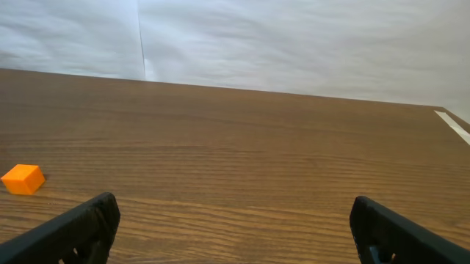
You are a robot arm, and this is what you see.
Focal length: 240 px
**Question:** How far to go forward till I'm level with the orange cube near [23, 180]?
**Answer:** 147 mm.

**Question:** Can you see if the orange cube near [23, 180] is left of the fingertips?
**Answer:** Yes.

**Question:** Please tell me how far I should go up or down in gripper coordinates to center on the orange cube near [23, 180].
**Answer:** 109 mm down.

